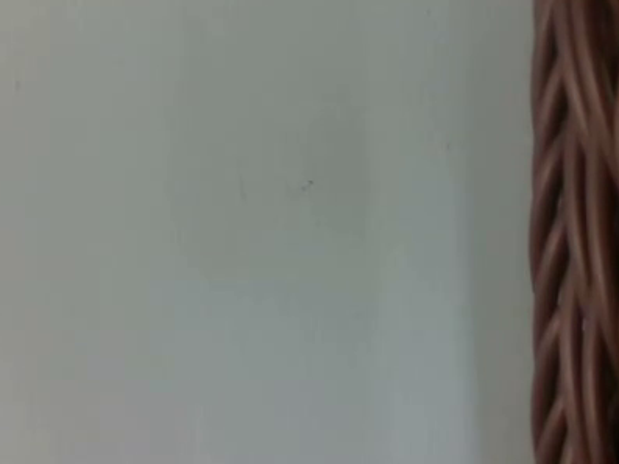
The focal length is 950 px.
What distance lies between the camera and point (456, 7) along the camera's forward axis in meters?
0.254

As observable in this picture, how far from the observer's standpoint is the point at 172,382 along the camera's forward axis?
0.762 ft

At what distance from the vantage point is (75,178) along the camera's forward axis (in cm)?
22.0

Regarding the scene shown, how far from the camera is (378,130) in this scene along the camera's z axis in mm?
248

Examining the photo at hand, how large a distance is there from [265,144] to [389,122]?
0.112ft

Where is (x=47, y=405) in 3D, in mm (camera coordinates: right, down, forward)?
(-61, 40, 221)

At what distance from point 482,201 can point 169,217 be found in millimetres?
87

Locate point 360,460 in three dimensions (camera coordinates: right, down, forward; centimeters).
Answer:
(1.4, 6.1, 25.3)

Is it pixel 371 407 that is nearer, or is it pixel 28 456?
pixel 28 456

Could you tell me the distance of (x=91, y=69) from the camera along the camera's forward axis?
0.220 metres

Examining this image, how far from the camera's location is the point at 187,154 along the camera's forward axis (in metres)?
0.230

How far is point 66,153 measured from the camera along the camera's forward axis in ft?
0.719

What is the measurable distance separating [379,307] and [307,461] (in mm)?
45

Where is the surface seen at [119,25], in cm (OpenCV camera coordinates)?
(-4.3, -4.7, 22.2)

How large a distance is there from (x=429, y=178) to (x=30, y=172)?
0.335ft

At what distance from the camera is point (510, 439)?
270 mm

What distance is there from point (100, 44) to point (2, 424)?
90 mm

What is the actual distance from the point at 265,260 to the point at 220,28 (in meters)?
0.057

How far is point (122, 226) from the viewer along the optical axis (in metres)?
0.225
